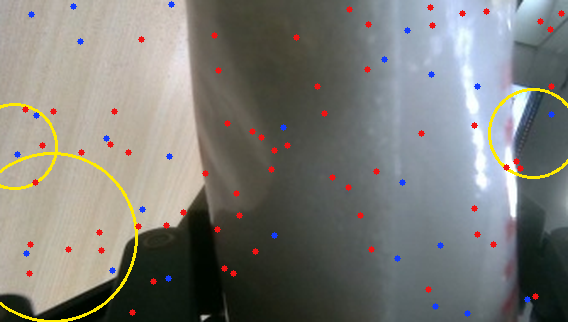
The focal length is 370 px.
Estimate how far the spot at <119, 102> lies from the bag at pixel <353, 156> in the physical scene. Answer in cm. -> 19.6 centimetres
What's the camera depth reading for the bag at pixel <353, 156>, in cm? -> 5.7 centimetres
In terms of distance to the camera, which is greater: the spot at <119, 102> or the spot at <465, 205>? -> The spot at <119, 102>
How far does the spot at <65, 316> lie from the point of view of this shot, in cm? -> 7.0 centimetres
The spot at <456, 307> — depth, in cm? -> 6.1 centimetres
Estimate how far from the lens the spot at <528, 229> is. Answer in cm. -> 6.9 centimetres
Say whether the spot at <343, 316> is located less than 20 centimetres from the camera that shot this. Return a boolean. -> True
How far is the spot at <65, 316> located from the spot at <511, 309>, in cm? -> 8.0 centimetres
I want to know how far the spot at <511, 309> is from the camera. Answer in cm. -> 6.4 centimetres
